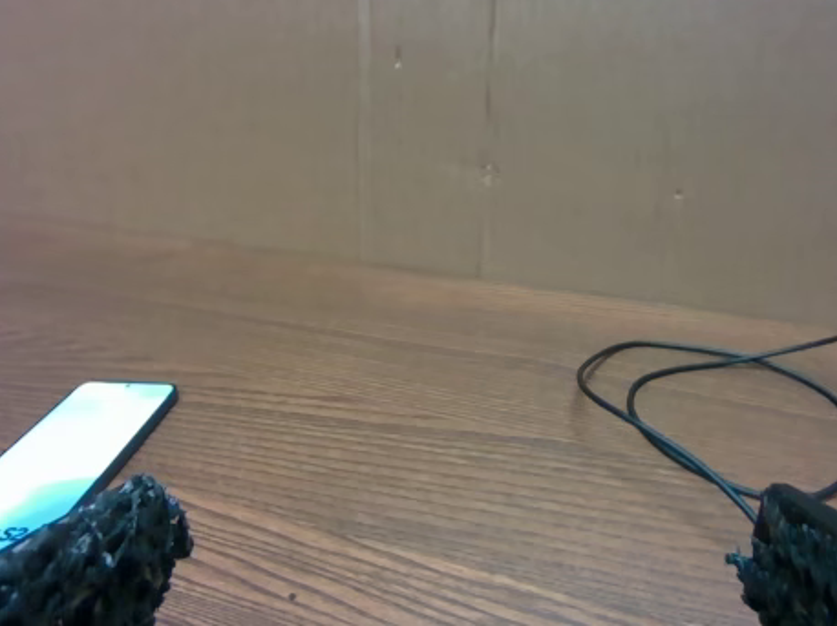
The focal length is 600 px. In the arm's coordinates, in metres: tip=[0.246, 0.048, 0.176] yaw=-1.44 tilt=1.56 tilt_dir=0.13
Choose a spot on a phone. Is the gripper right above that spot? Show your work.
Phone: at (59, 464)
Where the gripper would land: below the image
Offset right in the image ≈ -0.248 m
Offset up in the image ≈ 0.211 m
Image right, in the arm's axes = (cos(yaw), sin(yaw)) = (cos(-1.44), sin(-1.44)) = (0.130, -0.991)
Image up, in the arm's axes = (-sin(yaw), cos(yaw)) = (0.991, 0.130)
Move = offset right × image right + offset up × image up = -0.248 × (0.130, -0.991) + 0.211 × (0.991, 0.130) = (0.177, 0.273) m
Target = tip + move = (0.246, 0.048) + (0.177, 0.273) = (0.423, 0.321) m
Length of the move = √(0.177² + 0.273²) = 0.325 m
Lined up (within 0.02 m)? 0.325 ≥ 0.02, so no
